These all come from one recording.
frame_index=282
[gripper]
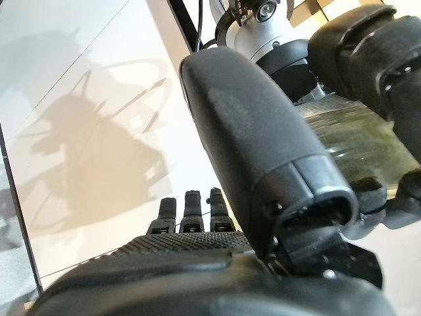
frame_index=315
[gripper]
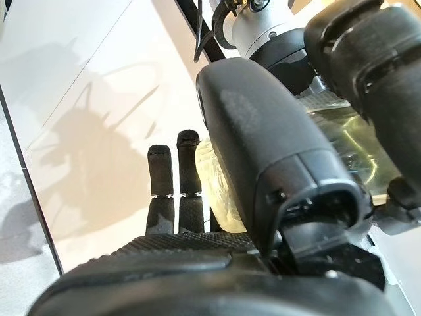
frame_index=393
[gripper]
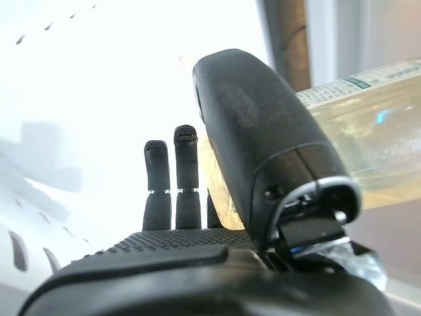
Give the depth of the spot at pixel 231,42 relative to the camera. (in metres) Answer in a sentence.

The depth is 0.31 m.

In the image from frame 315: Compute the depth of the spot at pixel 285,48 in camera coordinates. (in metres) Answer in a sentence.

I'd estimate 0.14 m.

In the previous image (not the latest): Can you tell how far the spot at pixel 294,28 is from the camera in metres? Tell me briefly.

0.14 m or so.

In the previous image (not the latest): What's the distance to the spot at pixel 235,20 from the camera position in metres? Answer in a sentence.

It's about 0.17 m away.

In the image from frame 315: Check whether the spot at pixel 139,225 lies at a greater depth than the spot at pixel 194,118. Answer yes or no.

Yes

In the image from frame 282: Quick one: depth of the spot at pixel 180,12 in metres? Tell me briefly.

0.32 m.

